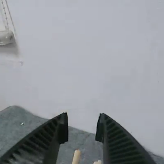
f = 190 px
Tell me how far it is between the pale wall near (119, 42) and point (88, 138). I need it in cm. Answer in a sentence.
The pale wall near (119, 42) and point (88, 138) sit about 28.0 centimetres from each other.
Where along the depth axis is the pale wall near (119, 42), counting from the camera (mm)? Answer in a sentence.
The pale wall near (119, 42) has a depth from the camera of 349 millimetres.
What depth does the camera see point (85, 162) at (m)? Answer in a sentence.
Measured from the camera, point (85, 162) is 0.449 metres away.
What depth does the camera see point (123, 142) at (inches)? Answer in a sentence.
The camera sees point (123, 142) at a depth of 3.7 inches.
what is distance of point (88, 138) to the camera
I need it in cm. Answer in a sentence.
Relative to the camera, point (88, 138) sits at a depth of 51.0 centimetres.
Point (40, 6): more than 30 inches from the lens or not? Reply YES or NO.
NO
